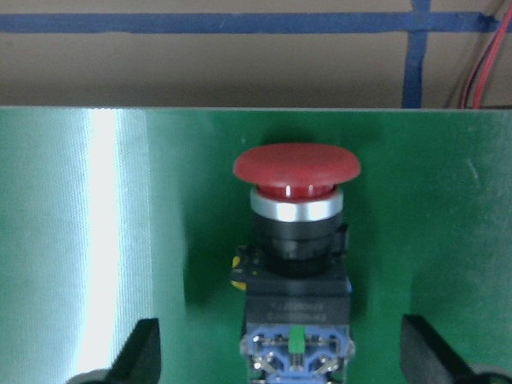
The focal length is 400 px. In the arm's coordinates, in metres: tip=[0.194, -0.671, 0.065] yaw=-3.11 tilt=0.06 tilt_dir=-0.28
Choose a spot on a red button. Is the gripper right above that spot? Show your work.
Red button: at (287, 170)
Going straight down, the gripper lands at: (277, 325)
Offset right in the picture ≈ 0.004 m
Offset up in the picture ≈ 0.065 m
Picture right, in the arm's axes = (cos(yaw), sin(yaw)) = (cos(-3.11), sin(-3.11)) = (-1.000, -0.032)
Picture up, in the arm's axes = (-sin(yaw), cos(yaw)) = (0.032, -1.000)
Move = offset right × picture right + offset up × picture up = 0.004 × (-1.000, -0.032) + 0.065 × (0.032, -1.000) = (-0.002, -0.065) m
New position = tip + move = (0.194, -0.671) + (-0.002, -0.065) = (0.192, -0.736) m
Distance to move = √((-0.002)² + (-0.065)²) = 0.065 m
Lined up (within 0.02 m)? 0.065 ≥ 0.02, so no
